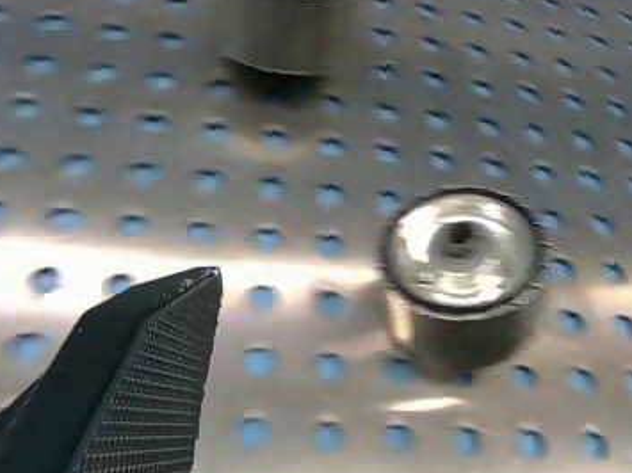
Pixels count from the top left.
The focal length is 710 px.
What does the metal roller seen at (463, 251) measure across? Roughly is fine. Somewhere near 4 centimetres.
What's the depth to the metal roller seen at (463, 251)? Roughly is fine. Depth: 21 centimetres.
